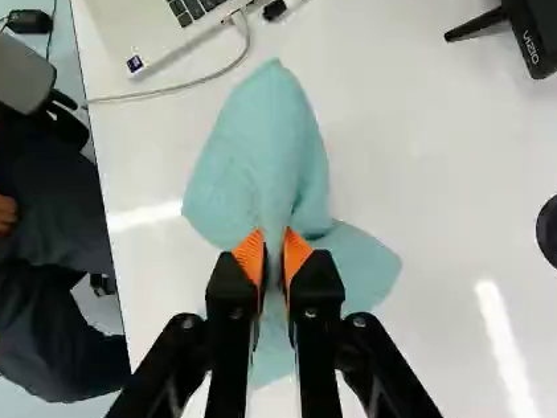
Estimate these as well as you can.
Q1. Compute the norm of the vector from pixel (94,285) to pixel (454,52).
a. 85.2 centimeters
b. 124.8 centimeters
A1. b. 124.8 centimeters

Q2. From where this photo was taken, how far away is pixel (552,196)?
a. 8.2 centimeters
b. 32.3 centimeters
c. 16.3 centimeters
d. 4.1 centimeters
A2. b. 32.3 centimeters

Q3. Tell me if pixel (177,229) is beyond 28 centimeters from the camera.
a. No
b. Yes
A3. b. Yes

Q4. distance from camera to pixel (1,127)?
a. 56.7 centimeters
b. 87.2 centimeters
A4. a. 56.7 centimeters

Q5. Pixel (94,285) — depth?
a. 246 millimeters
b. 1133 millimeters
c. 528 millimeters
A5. b. 1133 millimeters

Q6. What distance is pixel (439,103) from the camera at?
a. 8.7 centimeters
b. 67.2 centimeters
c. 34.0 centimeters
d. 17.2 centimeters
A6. c. 34.0 centimeters

